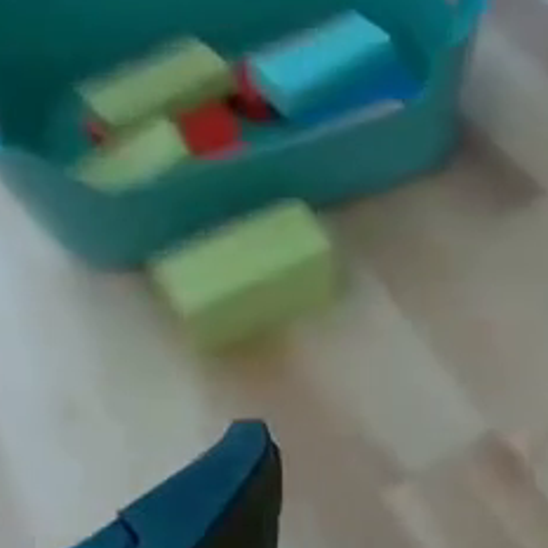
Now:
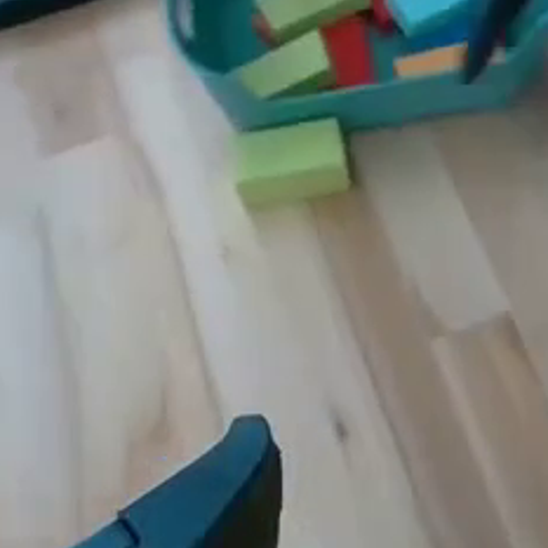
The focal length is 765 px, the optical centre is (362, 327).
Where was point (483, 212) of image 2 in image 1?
[425, 307]
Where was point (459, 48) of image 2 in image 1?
[356, 111]
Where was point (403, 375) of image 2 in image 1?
out of view
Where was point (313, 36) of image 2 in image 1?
[165, 128]
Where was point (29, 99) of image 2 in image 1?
out of view
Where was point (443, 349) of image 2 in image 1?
[409, 506]
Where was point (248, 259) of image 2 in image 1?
[97, 427]
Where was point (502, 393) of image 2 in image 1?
out of view
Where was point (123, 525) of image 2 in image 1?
on the gripper
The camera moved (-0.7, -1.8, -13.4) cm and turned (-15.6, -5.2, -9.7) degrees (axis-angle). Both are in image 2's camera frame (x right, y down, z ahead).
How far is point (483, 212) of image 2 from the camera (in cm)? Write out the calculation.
Match in image 1: (425, 307)
Lens distortion: small
With the camera's turn undone = (425, 307) rotated by (15.6, 5.2, 9.7) degrees = (521, 109)
Parallax in y = 109 - 212 = -103 px
Pixels from centre = 109 - 327 = -218 px
Depth = (focal length * move down - pixels from centre * move ahead) / parallax = (765 * (-1.8) - (-218) * (-13.4)) / (-103) = (-1377 - 2921.2) / (-103) = -4298.2 / (-103) = 41.7 cm
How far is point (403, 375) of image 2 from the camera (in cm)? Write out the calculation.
Match in image 1: out of view, so can't triangulate
Estimated depth ≈ 38.9 cm
